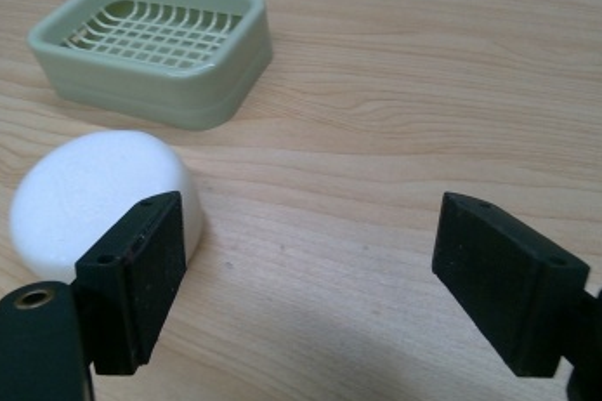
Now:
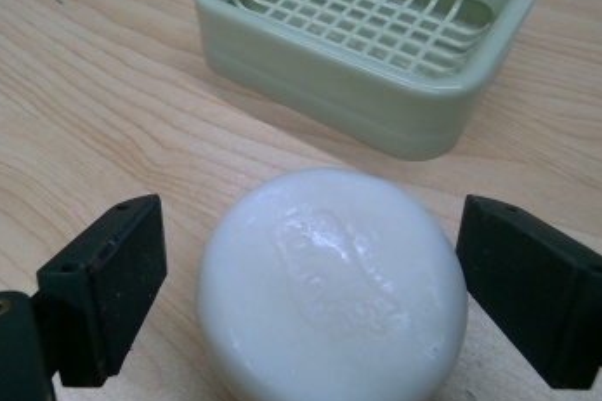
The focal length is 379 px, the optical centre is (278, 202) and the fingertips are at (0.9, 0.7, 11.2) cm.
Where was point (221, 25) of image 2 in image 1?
[51, 60]
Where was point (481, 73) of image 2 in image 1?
[219, 57]
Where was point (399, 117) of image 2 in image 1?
[175, 98]
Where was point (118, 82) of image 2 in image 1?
out of view
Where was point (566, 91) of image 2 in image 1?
[314, 66]
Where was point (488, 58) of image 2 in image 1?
[226, 47]
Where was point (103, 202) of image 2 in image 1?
out of view
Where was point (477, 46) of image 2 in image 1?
[224, 42]
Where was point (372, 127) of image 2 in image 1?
[166, 111]
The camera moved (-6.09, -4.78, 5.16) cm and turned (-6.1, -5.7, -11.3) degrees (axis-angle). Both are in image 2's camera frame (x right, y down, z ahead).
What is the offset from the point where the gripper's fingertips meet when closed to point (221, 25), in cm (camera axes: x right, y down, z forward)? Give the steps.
Same point in image 1: (51, 60)
Lens distortion: small
Without the rotation = (51, 60) rotated by (6.1, 5.7, 11.3) degrees = (125, -18)
Parallax in x = 125 - 221 = -96 px
Pixels from centre = 125 - 278 = -153 px
Depth = (focal length · move right - pixels from centre · move ahead) / parallax = (379 · (-6.09) - (-153) · 5.16) / (-96) = (-2308.11 - (-789.48)) / (-96) = -1518.63 / (-96) = 15.8 cm
Right of the camera = (x - centre x) · depth / focal length = (221 - 278) · 15.8 / 379 = -2.4 cm
Down from the camera = (y - centre y) · depth / focal length = (25 - 202) · 15.8 / 379 = -7.4 cm
From the fingertips = (right, down, depth) - fingertips = (-2.4, -7.4, 15.8) - (0.9, 0.7, 11.2) = (-3.3, -8.1, 4.6) cm
Is that point where the fingertips would close? no
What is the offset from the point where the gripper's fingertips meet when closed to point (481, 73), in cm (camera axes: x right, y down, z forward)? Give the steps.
Same point in image 1: (219, 57)
Lens distortion: small
Without the rotation = (219, 57) rotated by (6.1, 5.7, 11.3) degrees = (290, 4)
Parallax in x = 290 - 481 = -191 px
Pixels from centre = 290 - 278 = 12 px
Depth = (focal length · move right - pixels from centre · move ahead) / parallax = (379 · (-6.09) - 12 · 5.16) / (-191) = (-2308.11 - 61.92) / (-191) = -2370.03 / (-191) = 12.4 cm
Right of the camera = (x - centre x) · depth / focal length = (481 - 278) · 12.4 / 379 = 6.6 cm
Down from the camera = (y - centre y) · depth / focal length = (73 - 202) · 12.4 / 379 = -4.2 cm
From the fingertips = (right, down, depth) - fingertips = (6.6, -4.2, 12.4) - (0.9, 0.7, 11.2) = (5.7, -4.9, 1.2) cm
Is that point where the fingertips would close? no
